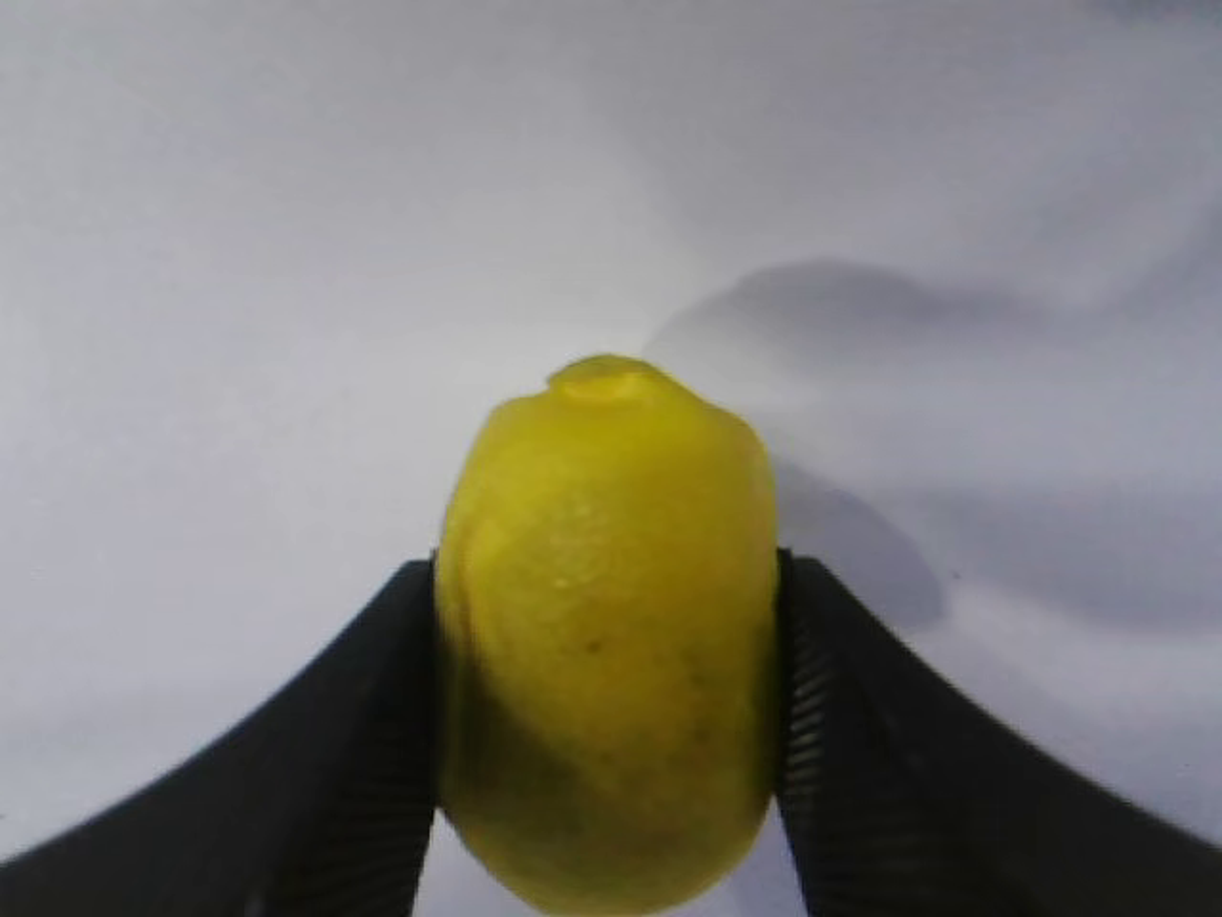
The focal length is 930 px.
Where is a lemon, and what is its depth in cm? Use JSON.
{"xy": [608, 553], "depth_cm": 9.3}
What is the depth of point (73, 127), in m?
0.140
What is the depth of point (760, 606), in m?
0.101
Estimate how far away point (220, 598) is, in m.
0.160
